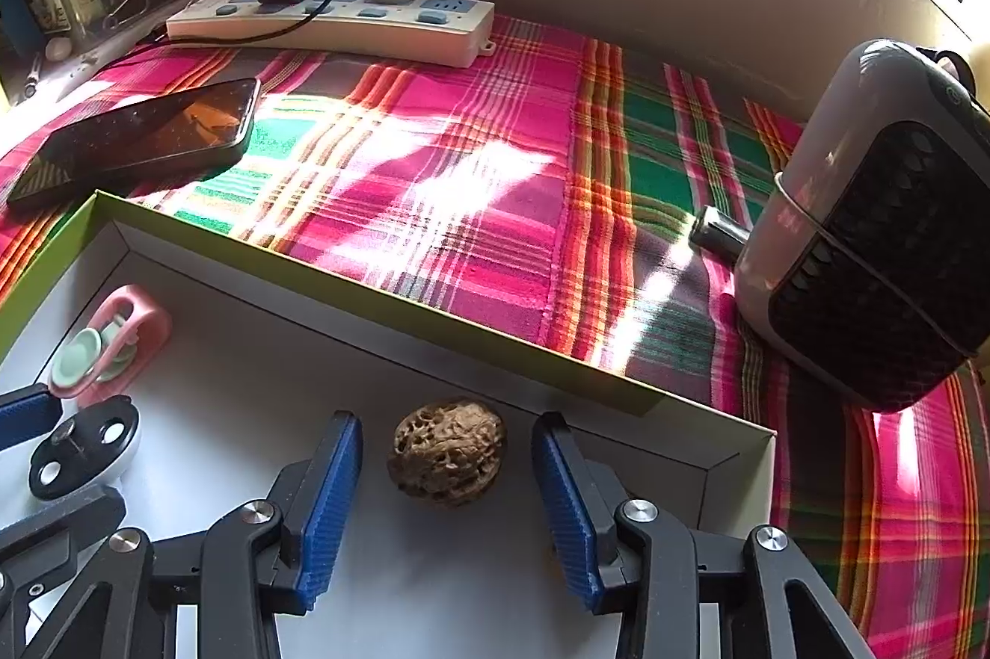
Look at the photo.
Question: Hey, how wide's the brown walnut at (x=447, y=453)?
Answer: 2.7 centimeters

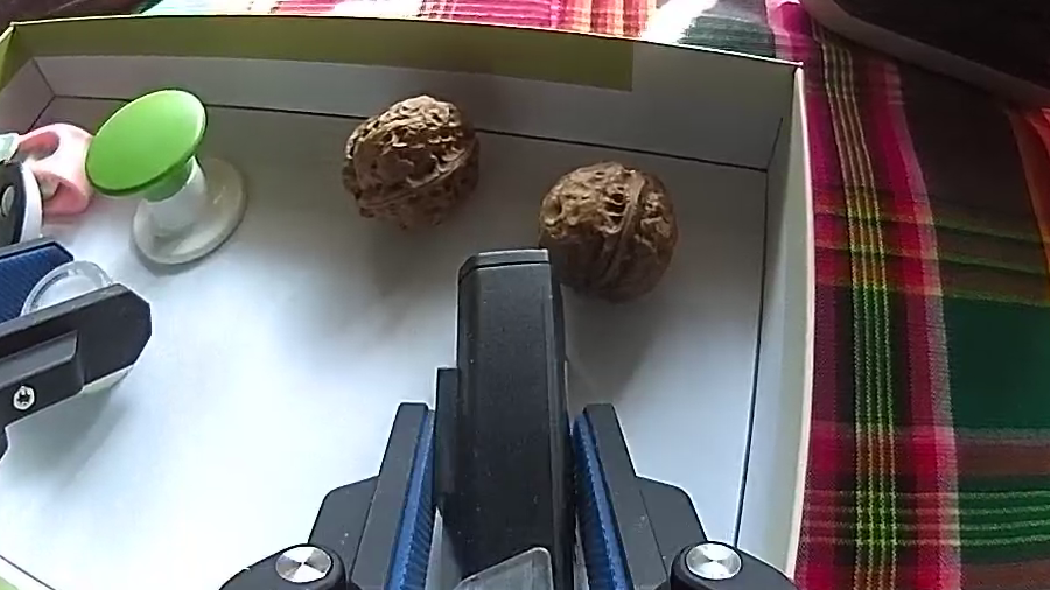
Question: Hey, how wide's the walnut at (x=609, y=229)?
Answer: 2.8 centimeters

